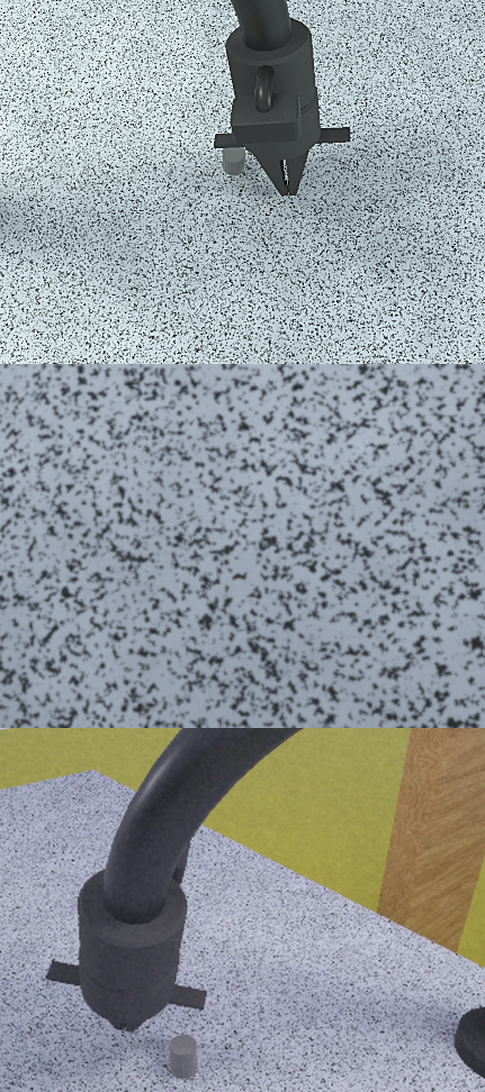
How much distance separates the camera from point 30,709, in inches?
about 6.8 inches

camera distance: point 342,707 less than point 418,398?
yes

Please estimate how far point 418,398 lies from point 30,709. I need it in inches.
about 5.4 inches

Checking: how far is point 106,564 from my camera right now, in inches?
about 7.3 inches

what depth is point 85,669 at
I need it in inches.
about 6.9 inches

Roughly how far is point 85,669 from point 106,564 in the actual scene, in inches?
about 1.2 inches

